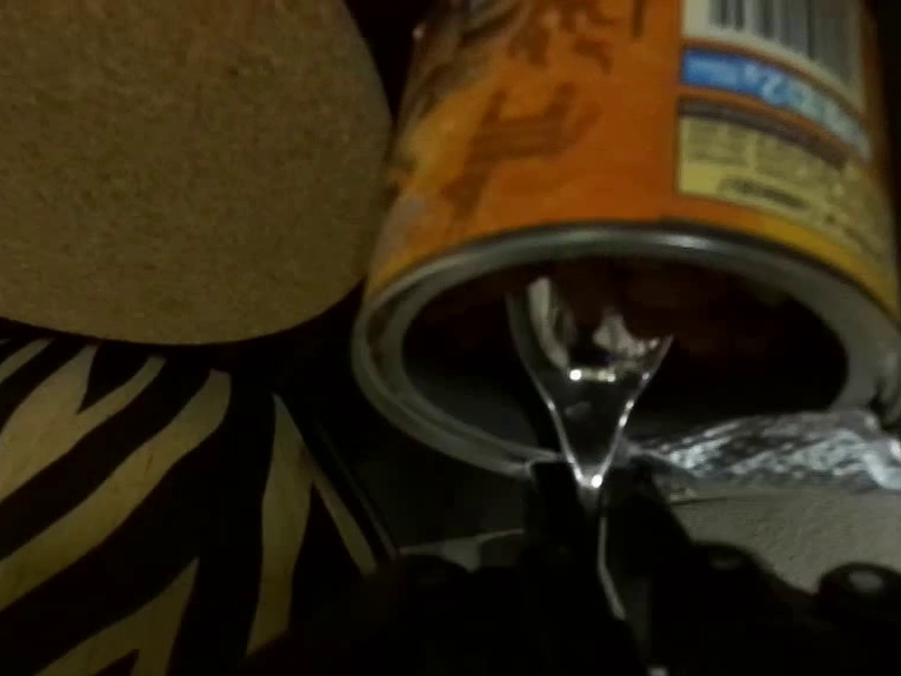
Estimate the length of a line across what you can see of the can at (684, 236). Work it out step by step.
Actual size ≈ 6.7 cm
Opposite edges: (380, 236), (893, 236)
Size in pixels = 893 - 380 = 513 px
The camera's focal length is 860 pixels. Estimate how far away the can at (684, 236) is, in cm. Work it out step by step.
Distance = focal length · actual size / size in pixels = 860 · 6.7 / 513 = 11.2 cm
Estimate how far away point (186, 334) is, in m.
0.257
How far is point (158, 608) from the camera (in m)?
0.211
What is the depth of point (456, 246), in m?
0.106
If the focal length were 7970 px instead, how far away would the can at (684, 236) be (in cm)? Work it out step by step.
Distance = focal length · actual size / size in pixels = 7970 · 6.7 / 513 = 104.1 cm
